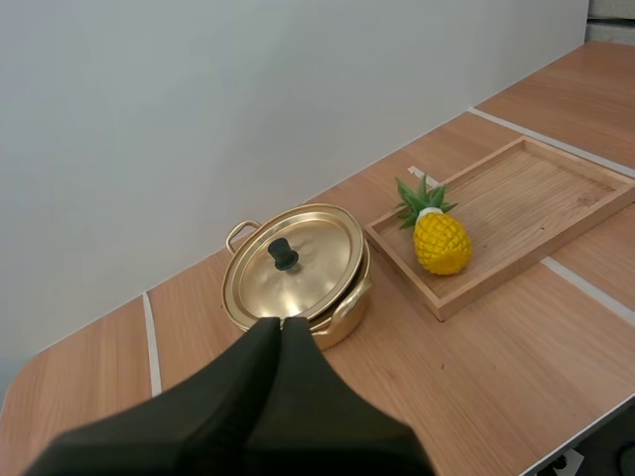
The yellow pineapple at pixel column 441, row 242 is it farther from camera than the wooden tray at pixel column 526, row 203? nope
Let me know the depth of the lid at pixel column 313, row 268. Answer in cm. 39.7 cm
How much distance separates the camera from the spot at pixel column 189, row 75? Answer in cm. 45.8 cm
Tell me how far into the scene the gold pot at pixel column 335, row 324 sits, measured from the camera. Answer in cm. 34.9 cm
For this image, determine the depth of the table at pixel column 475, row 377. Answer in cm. 34.8 cm
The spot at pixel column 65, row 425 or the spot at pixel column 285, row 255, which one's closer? the spot at pixel column 285, row 255
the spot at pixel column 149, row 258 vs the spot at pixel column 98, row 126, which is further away the spot at pixel column 149, row 258
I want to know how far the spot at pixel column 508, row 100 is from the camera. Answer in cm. 64.0 cm
